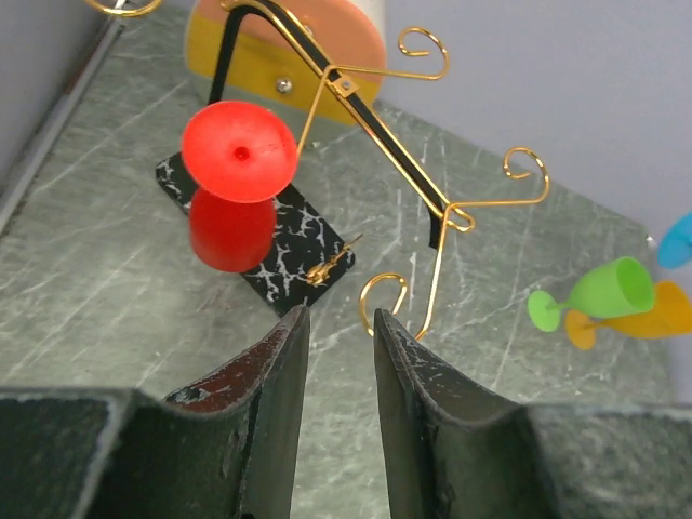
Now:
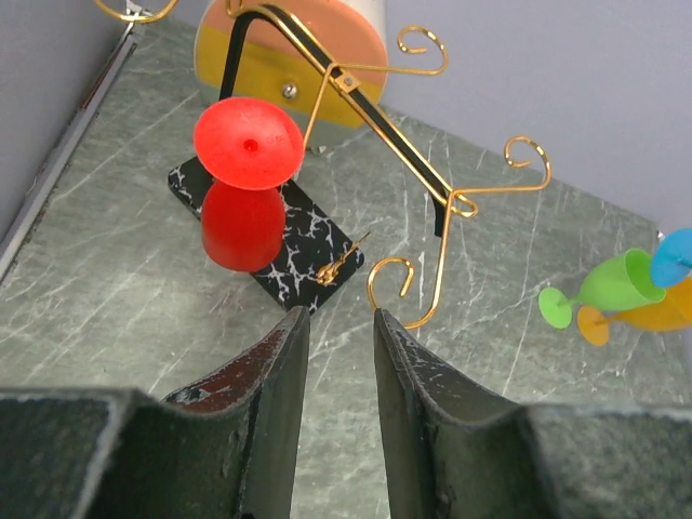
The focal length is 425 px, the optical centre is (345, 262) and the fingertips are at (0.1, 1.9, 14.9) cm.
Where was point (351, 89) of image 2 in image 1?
[349, 93]
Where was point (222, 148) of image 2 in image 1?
[212, 156]
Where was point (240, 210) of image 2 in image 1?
[229, 212]
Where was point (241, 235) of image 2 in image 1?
[230, 239]
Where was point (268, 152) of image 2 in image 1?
[260, 162]
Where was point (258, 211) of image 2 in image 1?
[249, 214]
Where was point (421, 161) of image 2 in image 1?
[417, 171]
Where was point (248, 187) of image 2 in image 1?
[238, 200]
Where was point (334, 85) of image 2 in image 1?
[331, 89]
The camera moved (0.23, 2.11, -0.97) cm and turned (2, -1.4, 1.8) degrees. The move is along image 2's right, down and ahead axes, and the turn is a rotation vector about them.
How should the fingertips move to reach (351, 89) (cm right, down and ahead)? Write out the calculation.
Match in image 1: (349, 93)
Lens distortion: small
Corrected for the turn = (349, 93) rotated by (-2, 1.4, -1.8) degrees = (354, 110)
Parallax in y = 110 - 89 = 21 px
Pixels from centre = 110 - 262 = -152 px
Depth = (focal length · move down - pixels from centre · move ahead) / parallax = (425 · 2.11 - (-152) · (-0.97)) / 21 = (896.75 - 147.44) / 21 = 749.31 / 21 = 35.7 cm
Right of the camera = (x - centre x) · depth / focal length = (351 - 345) · 35.7 / 425 = 0.5 cm
Down from the camera = (y - centre y) · depth / focal length = (89 - 262) · 35.7 / 425 = -14.5 cm
Offset = (right, down, depth) - fingertips = (0.5, -14.5, 35.7) - (0.1, 1.9, 14.9) = (0.4, -16.4, 20.8) cm
Between the fingers? no
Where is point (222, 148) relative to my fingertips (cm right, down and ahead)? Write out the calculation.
Match in image 1: (212, 156)
Lens distortion: small
Corrected for the turn = (212, 156) rotated by (-2, 1.4, -1.8) degrees = (221, 176)
Parallax in y = 176 - 148 = 28 px
Pixels from centre = 176 - 262 = -86 px
Depth = (focal length · move down - pixels from centre · move ahead) / parallax = (425 · 2.11 - (-86) · (-0.97)) / 28 = (896.75 - 83.42) / 28 = 813.33 / 28 = 29.0 cm
Right of the camera = (x - centre x) · depth / focal length = (222 - 345) · 29.0 / 425 = -8.4 cm
Down from the camera = (y - centre y) · depth / focal length = (148 - 262) · 29.0 / 425 = -7.8 cm
Offset = (right, down, depth) - fingertips = (-8.4, -7.8, 29.0) - (0.1, 1.9, 14.9) = (-8.5, -9.7, 14.1) cm
Between the fingers? no
